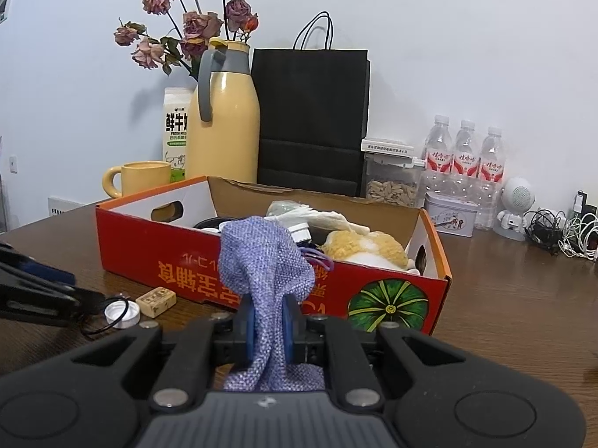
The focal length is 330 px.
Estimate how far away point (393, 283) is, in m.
0.211
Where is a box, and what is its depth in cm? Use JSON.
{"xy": [173, 255], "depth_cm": 27.4}
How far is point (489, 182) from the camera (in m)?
0.566
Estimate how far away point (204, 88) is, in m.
0.493
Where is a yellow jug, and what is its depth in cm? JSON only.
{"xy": [224, 109], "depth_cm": 53.3}
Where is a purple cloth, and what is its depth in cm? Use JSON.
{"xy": [261, 261], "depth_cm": 13.6}
